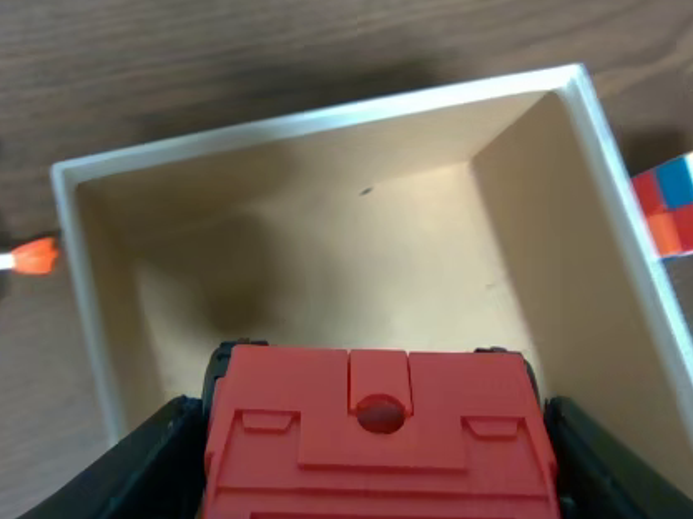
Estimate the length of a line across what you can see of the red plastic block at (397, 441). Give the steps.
Actual size ≈ 4.7 cm
Edge pixels: (208, 441), (547, 441)
Apparent size = 547 − 208 = 339 px
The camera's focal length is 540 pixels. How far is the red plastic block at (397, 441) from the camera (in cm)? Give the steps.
Depth = focal length × actual size ÷ apparent size = 540 × 4.7 ÷ 339 = 7.5 cm
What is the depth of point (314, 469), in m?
0.072
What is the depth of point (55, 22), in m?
0.265
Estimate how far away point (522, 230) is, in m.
0.258
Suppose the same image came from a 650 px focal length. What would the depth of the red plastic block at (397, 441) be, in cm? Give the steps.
Depth = focal length × actual size ÷ apparent size = 650 × 4.7 ÷ 339 = 9.0 cm
